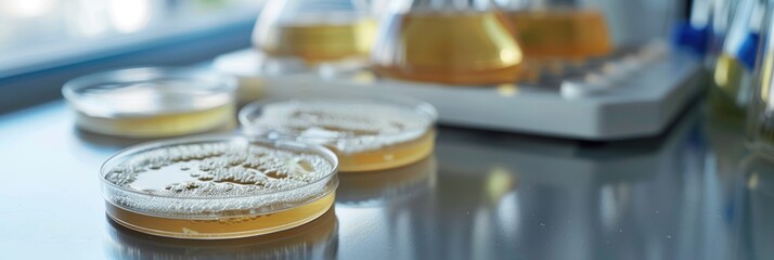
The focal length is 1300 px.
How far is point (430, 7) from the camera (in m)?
0.67
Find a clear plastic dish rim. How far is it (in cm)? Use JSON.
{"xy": [218, 139], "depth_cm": 56.2}
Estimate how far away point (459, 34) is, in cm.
64.9
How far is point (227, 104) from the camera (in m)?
0.66
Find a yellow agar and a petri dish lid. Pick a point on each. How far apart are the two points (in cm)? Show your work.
Yellow agar: pixel (221, 222), depth ≈ 46.9 cm
Petri dish lid: pixel (217, 177), depth ≈ 51.2 cm
Offset across the image ≈ 1.7 cm
Depth offset = 51.2 − 46.9 = 4.3 cm
Total distance = √(offset across the image² + depth offset²) = √(1.7² + 4.3²) = 4.6 cm
